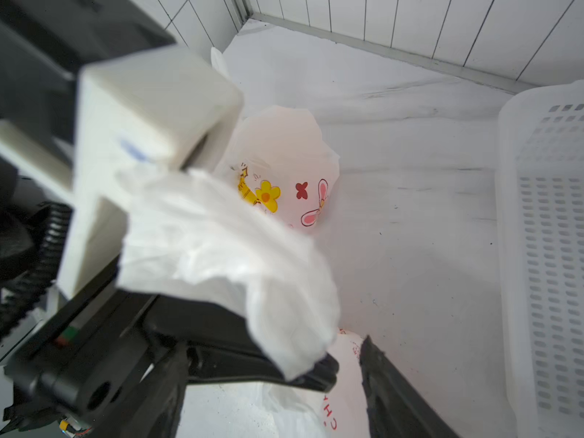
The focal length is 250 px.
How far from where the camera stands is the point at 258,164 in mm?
302

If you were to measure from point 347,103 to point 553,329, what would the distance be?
399mm

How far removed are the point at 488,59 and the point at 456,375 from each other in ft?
1.406

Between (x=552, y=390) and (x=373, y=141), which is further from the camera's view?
(x=373, y=141)

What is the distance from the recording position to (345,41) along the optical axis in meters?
0.502

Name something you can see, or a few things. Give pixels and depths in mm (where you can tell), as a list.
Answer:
- white perforated basket (571, 246)
- crumpled white bag handle (230, 257)
- flower-printed bag (286, 181): 312 mm

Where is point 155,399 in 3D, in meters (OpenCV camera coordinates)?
(-0.039, 0.048, 0.066)

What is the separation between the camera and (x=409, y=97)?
1.404 ft

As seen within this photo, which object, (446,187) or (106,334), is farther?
(446,187)

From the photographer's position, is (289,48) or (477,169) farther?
(289,48)

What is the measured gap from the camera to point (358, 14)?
463 mm

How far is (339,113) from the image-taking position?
17.86 inches

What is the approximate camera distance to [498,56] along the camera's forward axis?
39.3 centimetres

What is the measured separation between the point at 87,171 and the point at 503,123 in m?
0.373

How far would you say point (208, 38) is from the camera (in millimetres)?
575

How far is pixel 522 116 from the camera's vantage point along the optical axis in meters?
0.287

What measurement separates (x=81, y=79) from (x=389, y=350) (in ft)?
1.236

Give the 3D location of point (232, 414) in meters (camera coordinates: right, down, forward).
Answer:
(-0.089, 0.266, 0.351)
